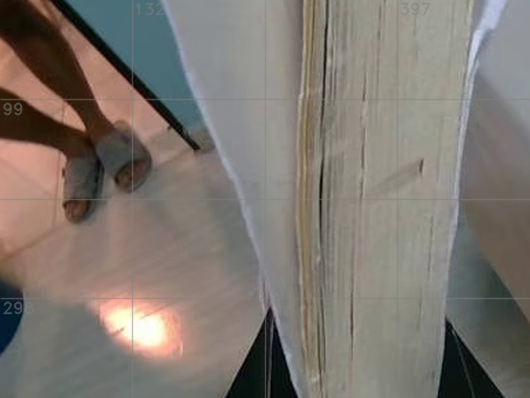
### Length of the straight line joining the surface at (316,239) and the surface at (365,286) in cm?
0.8 centimetres.

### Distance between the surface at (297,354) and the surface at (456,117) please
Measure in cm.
3.3 centimetres.

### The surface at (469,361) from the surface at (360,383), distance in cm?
1.8 centimetres.

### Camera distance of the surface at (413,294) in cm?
6.3 centimetres.

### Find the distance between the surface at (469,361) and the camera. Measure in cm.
7.3 centimetres.

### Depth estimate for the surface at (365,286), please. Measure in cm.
6.3 centimetres.

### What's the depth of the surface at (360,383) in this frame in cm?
6.4 centimetres.

